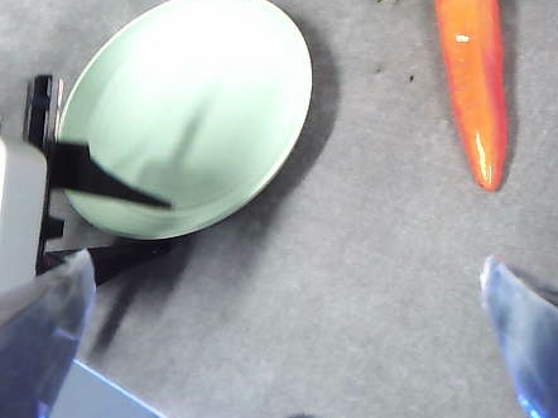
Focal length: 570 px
Question: Is it the plate located at (196, 102) or the carrot located at (472, 70) that's closer to the gripper fingers? Tell me briefly.
Answer: The carrot, it's closer.

